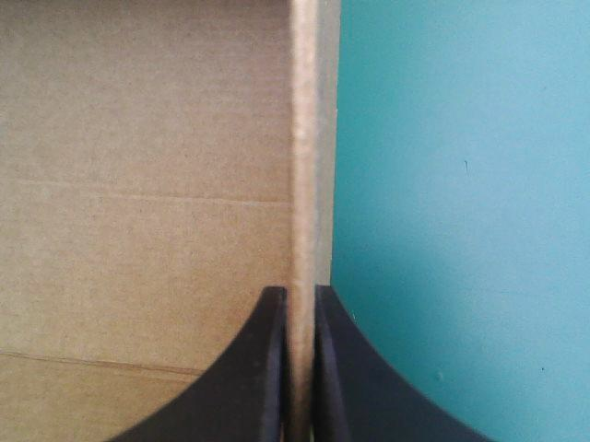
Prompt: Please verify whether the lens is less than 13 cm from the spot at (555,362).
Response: nope

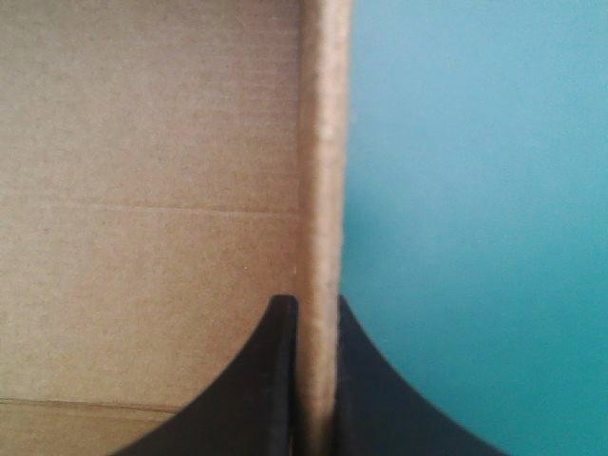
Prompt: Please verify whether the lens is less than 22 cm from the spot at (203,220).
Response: yep

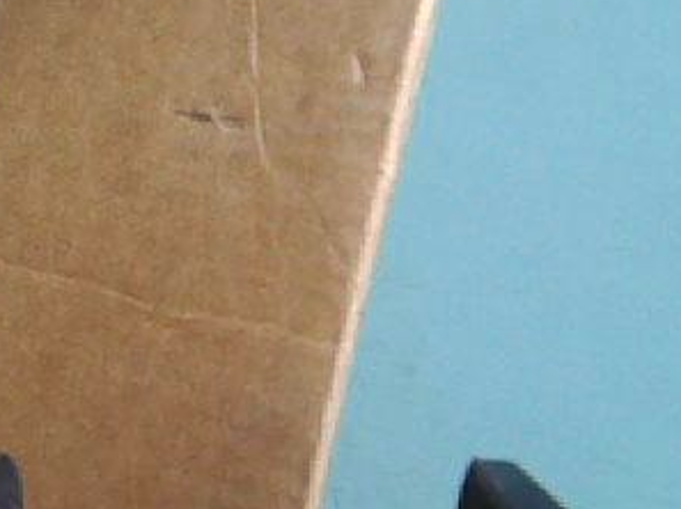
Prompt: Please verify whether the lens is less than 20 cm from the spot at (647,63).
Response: nope

